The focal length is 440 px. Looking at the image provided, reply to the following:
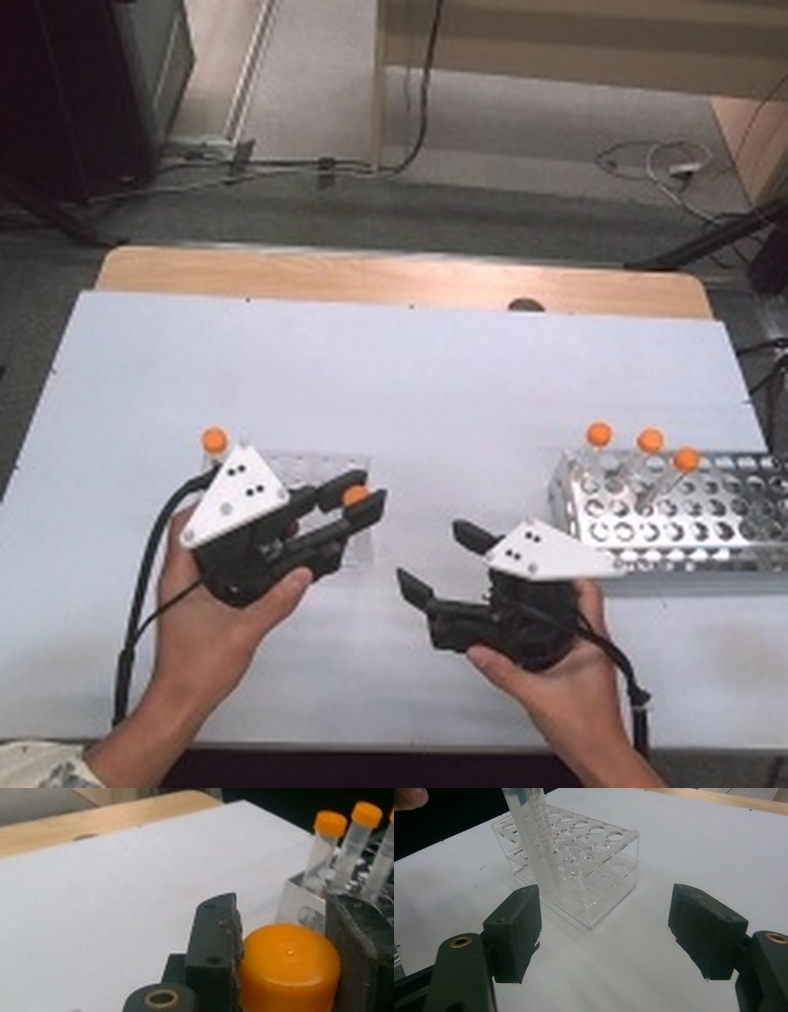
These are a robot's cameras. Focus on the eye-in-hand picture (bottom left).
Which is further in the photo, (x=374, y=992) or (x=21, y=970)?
(x=21, y=970)

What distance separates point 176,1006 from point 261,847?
488 mm

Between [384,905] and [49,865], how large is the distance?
0.313m

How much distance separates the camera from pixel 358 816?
0.332m

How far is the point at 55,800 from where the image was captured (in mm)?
2247

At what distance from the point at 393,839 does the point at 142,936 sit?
8.64 inches

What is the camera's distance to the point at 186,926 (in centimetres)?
39.0

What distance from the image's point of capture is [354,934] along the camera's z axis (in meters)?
0.086

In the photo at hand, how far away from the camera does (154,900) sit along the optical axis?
0.418 meters

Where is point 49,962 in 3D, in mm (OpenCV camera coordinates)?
(-108, 47, 331)

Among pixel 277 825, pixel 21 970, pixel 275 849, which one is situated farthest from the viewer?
pixel 277 825

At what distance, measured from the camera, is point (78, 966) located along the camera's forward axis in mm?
332

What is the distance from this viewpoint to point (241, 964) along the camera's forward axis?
94 millimetres

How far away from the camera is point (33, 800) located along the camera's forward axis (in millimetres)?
2207

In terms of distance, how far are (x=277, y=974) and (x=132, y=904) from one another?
32.7cm

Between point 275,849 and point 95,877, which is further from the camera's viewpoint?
point 275,849

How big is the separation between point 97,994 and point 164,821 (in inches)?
12.12

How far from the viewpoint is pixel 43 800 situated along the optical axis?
2.226 metres

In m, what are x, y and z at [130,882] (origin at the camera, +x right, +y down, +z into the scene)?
(-0.064, -0.017, 0.439)

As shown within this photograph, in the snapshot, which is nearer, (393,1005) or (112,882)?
(393,1005)

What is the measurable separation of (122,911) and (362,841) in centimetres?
21.2

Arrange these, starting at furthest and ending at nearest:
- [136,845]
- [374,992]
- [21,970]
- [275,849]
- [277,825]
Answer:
[277,825]
[275,849]
[136,845]
[21,970]
[374,992]

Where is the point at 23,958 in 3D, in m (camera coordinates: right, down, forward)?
(-0.127, 0.044, 0.332)
